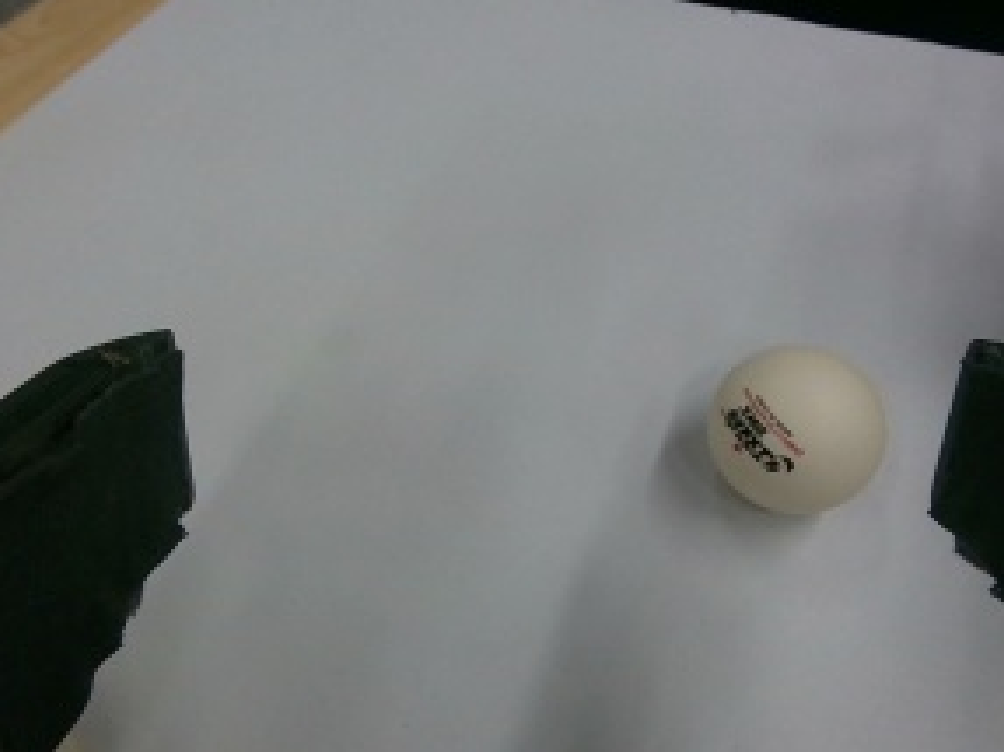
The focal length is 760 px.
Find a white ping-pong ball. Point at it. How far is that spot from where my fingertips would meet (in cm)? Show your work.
Where the fingertips would meet: at (559, 380), depth ≈ 11.2 cm
White ping-pong ball: at (795, 421), depth ≈ 16.2 cm
Forward = object depth - fingertip depth = 16.2 - 11.2 = 5.0 cm
Right of the fingertips ≈ 5.5 cm
Down from the fingertips ≈ 1.2 cm
Distance = sqrt(forward^2 + right^2 + down^2) = sqrt(5.0^2 + 5.5^2 + 1.2^2) = 7.5 cm
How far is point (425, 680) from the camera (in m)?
0.168
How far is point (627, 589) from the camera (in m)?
0.179
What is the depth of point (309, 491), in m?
0.197
